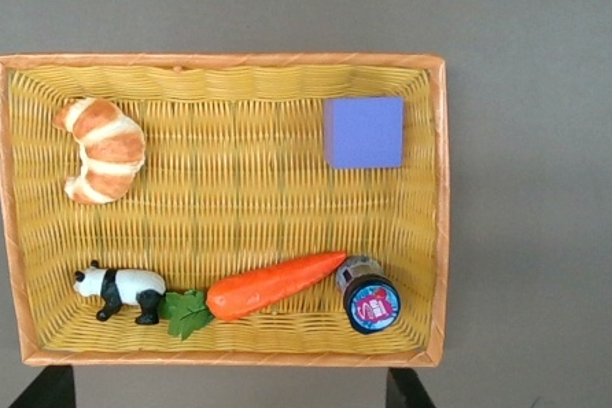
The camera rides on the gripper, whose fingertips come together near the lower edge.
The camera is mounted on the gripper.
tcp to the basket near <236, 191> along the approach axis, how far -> Roughly 0.370 m.
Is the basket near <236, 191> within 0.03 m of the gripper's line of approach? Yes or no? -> no
